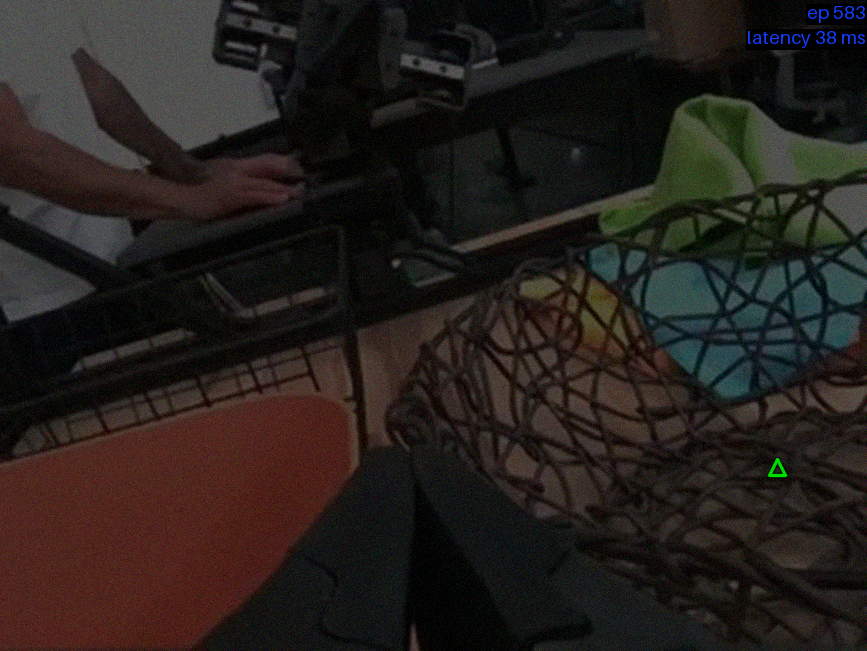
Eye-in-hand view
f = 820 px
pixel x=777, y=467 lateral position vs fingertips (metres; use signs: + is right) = +0.195
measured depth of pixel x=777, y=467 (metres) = 0.382
